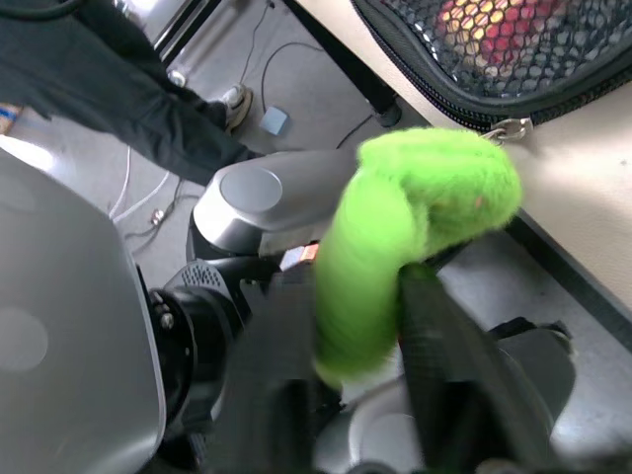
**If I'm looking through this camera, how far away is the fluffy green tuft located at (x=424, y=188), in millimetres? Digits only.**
87

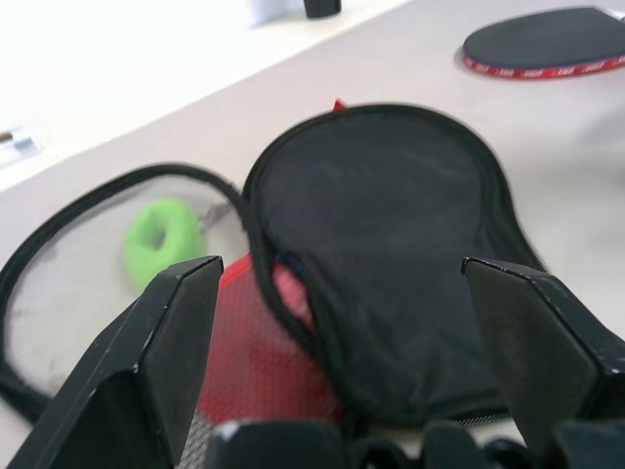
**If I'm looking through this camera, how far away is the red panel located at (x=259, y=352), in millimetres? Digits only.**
188

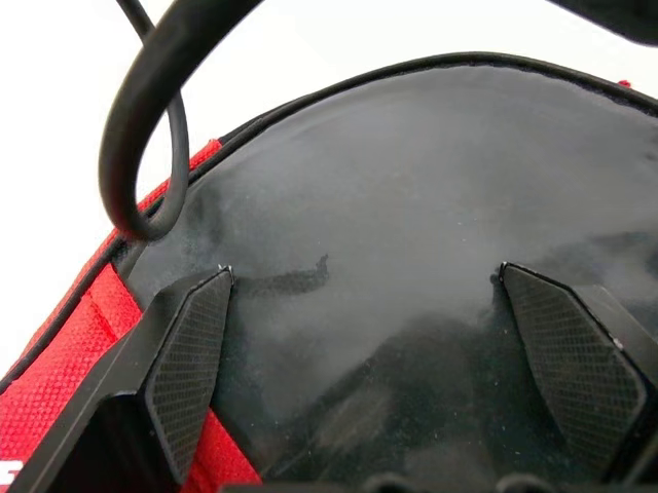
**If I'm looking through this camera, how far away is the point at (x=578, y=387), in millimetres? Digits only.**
72

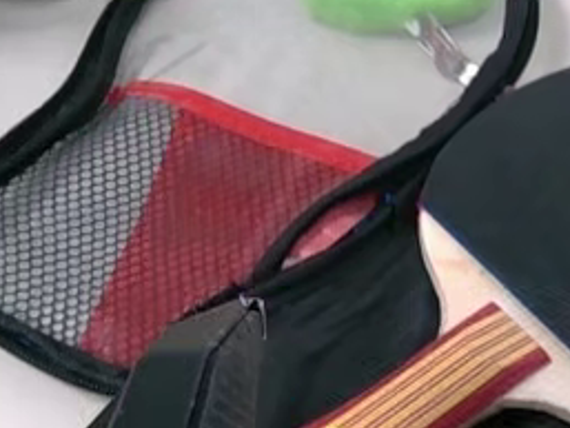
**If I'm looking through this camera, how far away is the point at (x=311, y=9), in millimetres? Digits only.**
378

